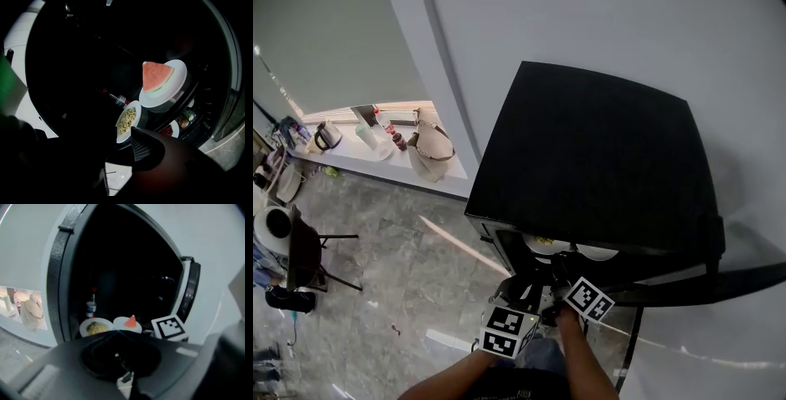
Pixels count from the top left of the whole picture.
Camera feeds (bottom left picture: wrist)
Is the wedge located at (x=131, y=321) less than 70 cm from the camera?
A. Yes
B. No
A
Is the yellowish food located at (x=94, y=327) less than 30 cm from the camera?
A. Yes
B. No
A
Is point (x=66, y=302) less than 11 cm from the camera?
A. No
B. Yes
B
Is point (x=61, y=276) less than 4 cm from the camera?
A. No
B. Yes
A
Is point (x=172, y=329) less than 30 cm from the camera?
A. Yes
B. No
A
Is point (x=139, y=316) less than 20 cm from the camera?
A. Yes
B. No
B
